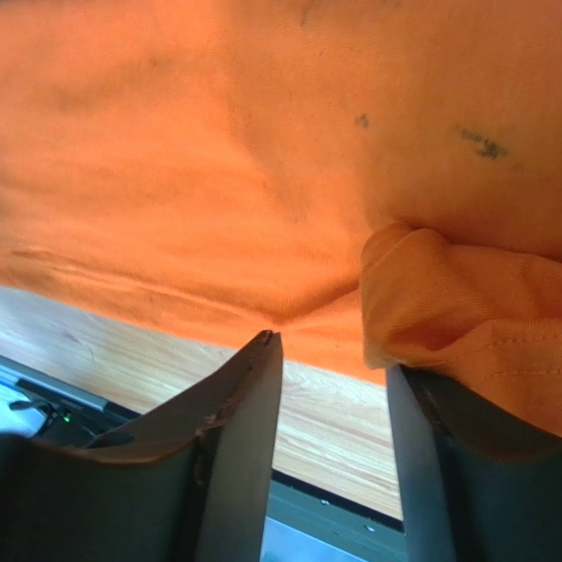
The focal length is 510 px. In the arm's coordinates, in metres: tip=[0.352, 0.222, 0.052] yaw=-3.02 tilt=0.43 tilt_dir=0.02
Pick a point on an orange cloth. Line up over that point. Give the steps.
Orange cloth: pixel (167, 151)
Spot straight below the gripper: (366, 273)
Error right in the image ≈ -0.069 m
Error up in the image ≈ 0.032 m
Image right, in the arm's axes = (cos(yaw), sin(yaw)) = (cos(-3.02), sin(-3.02)) = (-0.993, -0.121)
Image up, in the arm's axes = (-sin(yaw), cos(yaw)) = (0.121, -0.993)
Move = error right · image right + error up · image up = -0.069 · (-0.993, -0.121) + 0.032 · (0.121, -0.993) = (0.072, -0.023) m
Goal = tip + move = (0.352, 0.222) + (0.072, -0.023) = (0.424, 0.199) m
Length of the move = √(0.072² + (-0.023)²) = 0.076 m
Lined up to begin with (within 0.02 m)? 0.076 ≥ 0.02, so no
